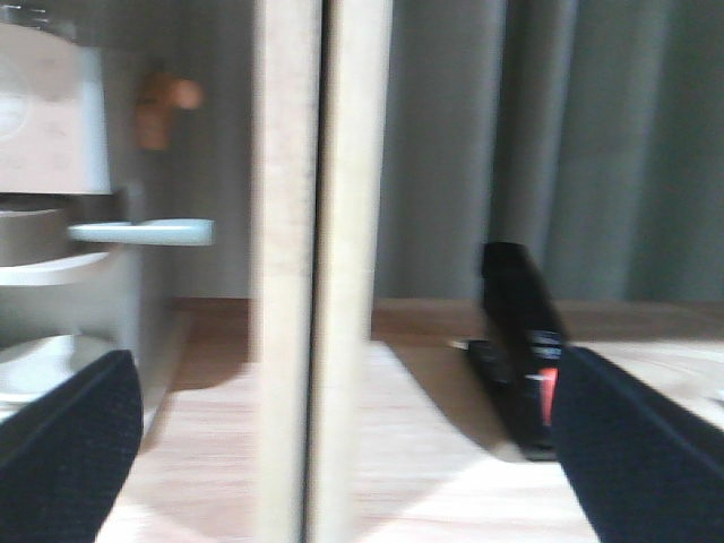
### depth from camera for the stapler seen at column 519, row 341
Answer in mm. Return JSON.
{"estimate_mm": 330}

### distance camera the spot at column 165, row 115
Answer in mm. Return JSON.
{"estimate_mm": 330}

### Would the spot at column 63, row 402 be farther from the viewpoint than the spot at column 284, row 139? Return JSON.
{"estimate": false}

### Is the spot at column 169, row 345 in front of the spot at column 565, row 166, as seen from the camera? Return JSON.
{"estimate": true}

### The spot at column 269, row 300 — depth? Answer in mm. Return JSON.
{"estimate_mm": 175}

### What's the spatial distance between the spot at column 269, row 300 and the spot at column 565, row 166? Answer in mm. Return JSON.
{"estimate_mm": 512}

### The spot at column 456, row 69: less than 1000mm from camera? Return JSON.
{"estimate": true}

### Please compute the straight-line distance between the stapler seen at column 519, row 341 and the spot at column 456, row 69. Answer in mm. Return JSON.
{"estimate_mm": 307}

